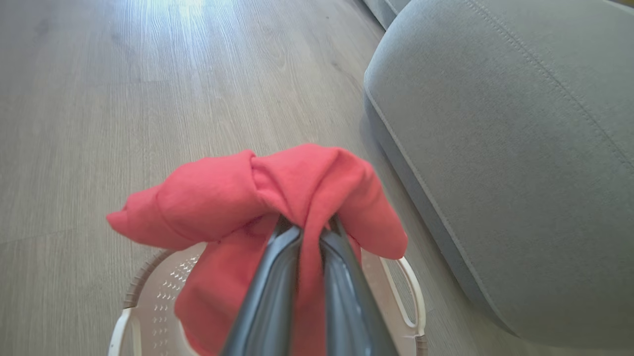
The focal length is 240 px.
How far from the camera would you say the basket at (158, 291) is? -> 26.0 centimetres
